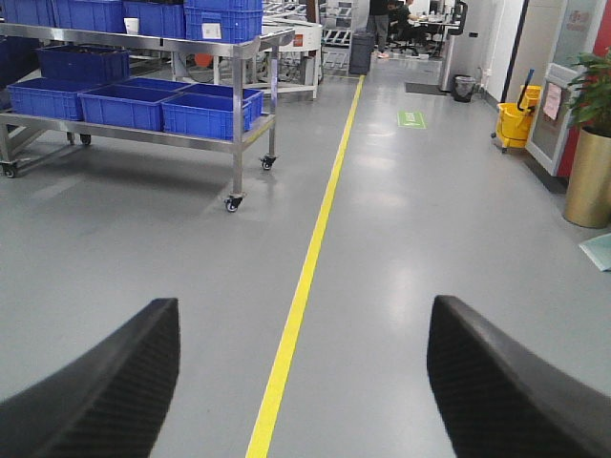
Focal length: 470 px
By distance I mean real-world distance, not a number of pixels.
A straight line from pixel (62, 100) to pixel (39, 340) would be 1.51 m long.
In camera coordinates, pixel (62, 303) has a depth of 1.78 m.
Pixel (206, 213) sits 2.56 m from the camera.
